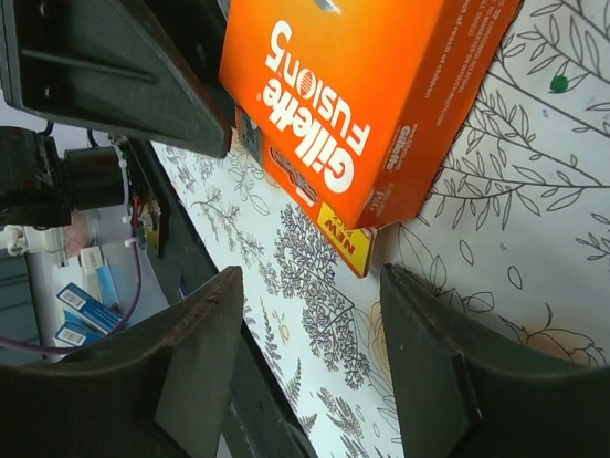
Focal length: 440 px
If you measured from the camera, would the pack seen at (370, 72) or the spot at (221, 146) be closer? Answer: the pack seen at (370, 72)
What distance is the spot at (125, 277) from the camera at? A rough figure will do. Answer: around 66 cm
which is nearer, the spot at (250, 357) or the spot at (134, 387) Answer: the spot at (134, 387)
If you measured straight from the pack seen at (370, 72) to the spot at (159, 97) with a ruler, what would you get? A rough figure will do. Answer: around 9 cm
